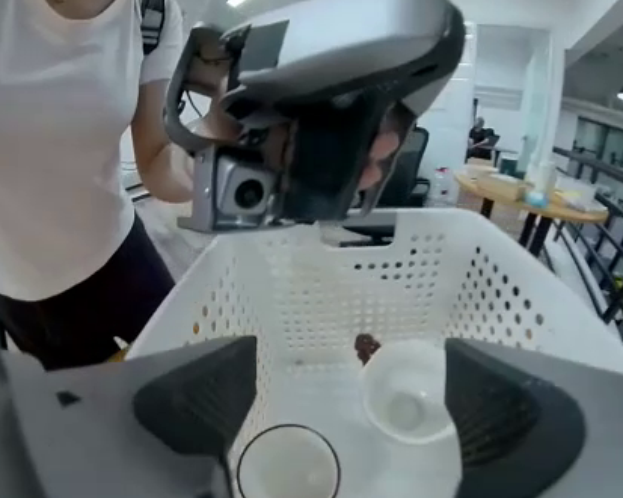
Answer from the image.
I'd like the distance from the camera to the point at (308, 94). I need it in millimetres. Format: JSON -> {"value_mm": 94}
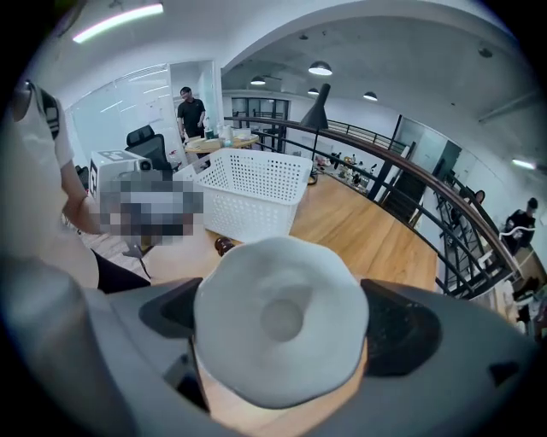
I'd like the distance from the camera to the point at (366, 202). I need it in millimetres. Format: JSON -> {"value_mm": 614}
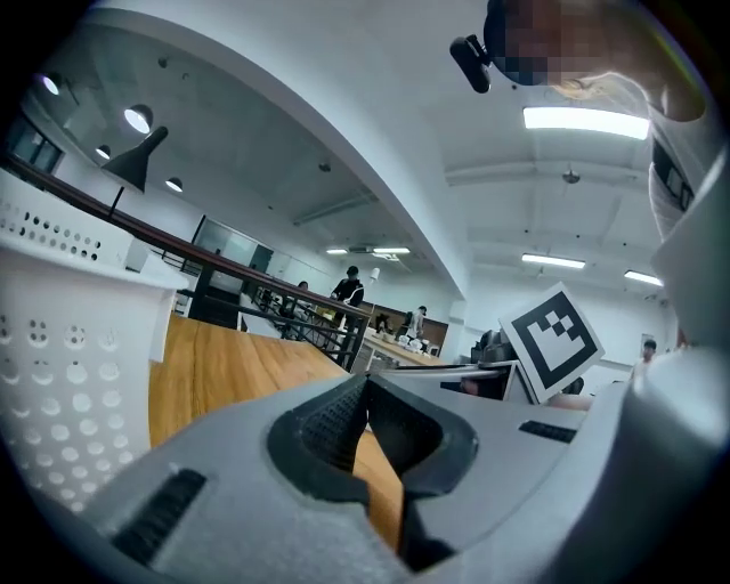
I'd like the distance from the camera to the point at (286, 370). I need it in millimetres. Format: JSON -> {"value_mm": 442}
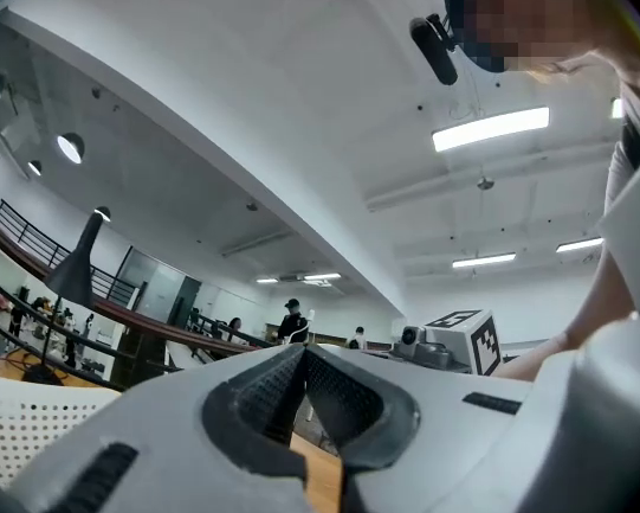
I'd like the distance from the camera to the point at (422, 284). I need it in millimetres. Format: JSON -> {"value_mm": 4407}
